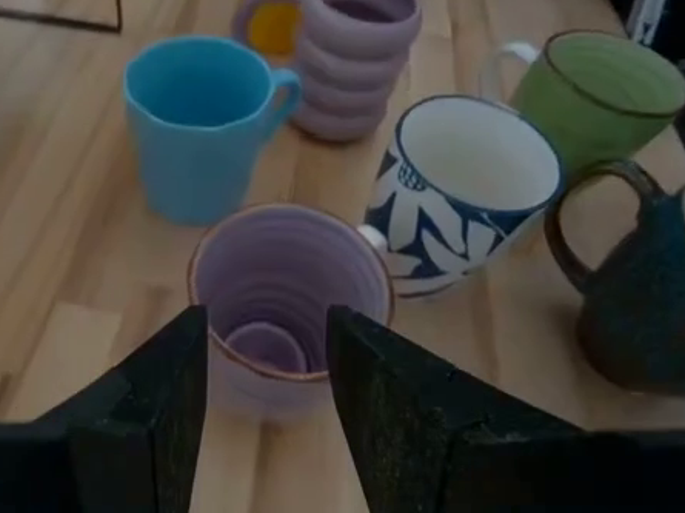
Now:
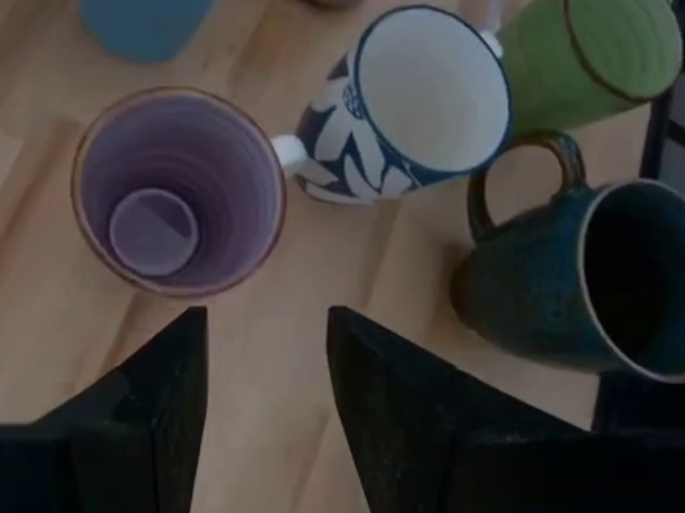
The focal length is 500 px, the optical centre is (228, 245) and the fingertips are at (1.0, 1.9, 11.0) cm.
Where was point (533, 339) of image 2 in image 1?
out of view
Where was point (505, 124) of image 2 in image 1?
[556, 160]
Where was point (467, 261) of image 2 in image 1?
[583, 315]
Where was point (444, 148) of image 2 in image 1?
[511, 194]
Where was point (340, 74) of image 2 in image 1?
[389, 165]
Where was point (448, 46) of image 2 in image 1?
[471, 120]
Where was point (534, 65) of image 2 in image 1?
[554, 124]
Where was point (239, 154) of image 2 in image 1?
[327, 253]
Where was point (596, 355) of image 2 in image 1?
out of view
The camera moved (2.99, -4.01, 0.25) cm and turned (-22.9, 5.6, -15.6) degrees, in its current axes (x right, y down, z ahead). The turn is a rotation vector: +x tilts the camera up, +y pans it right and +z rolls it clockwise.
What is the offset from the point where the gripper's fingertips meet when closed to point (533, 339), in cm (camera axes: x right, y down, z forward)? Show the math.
Match in image 1: out of view, so can't triangulate
Depth by eye ~ 27.1 cm
Right of the camera ~ 16.7 cm
Down from the camera ~ 5.2 cm
Offset = (right, down, depth) - fingertips = (16.7, 5.2, 27.1) - (1.0, 1.9, 11.0) = (15.7, 3.3, 16.1) cm
Is that point where the fingertips would close? no
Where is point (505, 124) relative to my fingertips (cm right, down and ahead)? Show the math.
Match in image 1: (556, 160)
Lens distortion: small
With the camera's turn undone = (556, 160) rotated by (22.9, -5.6, 15.6) degrees = (563, 41)
Shift in y = 41 - 124 = -83 px
Pixels from centre = 41 - 245 = -204 px
Depth = (focal length * move down - pixels from centre * move ahead) / shift = (500 * (-4.01) - (-204) * 0.25) / (-83) = (-2005 - (-51)) / (-83) = -1954 / (-83) = 23.5 cm
Right of the camera ~ 13.2 cm
Down from the camera ~ -5.8 cm
Offset = (right, down, depth) - fingertips = (13.2, -5.8, 23.5) - (1.0, 1.9, 11.0) = (12.2, -7.7, 12.5) cm
Is that point where the fingertips would close? no
